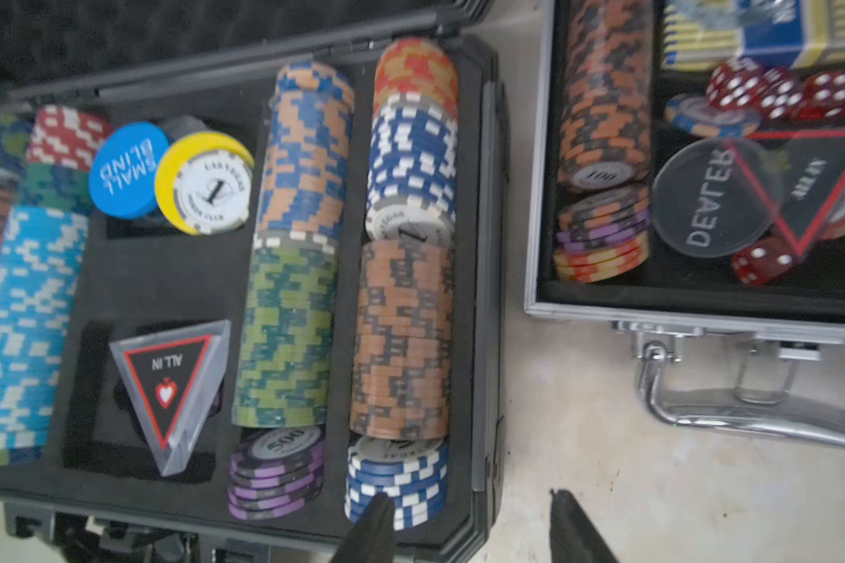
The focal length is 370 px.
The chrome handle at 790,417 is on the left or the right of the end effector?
Right.
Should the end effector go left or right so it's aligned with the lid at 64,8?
Left.
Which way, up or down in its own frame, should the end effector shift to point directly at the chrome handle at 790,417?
Down.
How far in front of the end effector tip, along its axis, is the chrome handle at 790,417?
5.5 centimeters.
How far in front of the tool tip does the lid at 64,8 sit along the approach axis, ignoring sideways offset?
19.3 centimeters.
